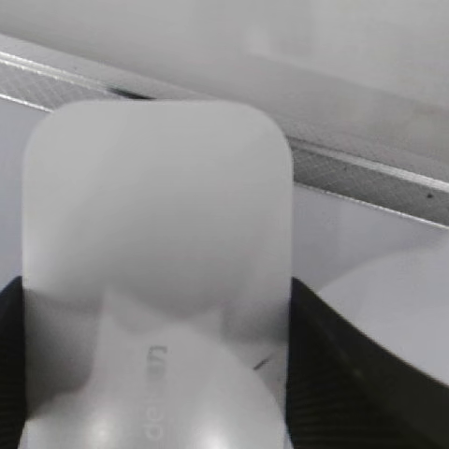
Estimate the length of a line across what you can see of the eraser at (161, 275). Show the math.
Real size ≈ 6.0 cm
Endpoints: (23, 274), (290, 276)
Apparent size = √((290 - 23)² + (276 - 274)²) = 267 px
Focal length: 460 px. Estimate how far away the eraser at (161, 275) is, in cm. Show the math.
Distance = focal length × real size / apparent size = 460 × 6.0 / 267 = 10.3 cm
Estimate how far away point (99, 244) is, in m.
0.102
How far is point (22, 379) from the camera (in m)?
0.103
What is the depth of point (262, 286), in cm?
10.3
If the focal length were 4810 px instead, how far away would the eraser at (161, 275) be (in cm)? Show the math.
Distance = focal length × real size / apparent size = 4810 × 6.0 / 267 = 108.1 cm
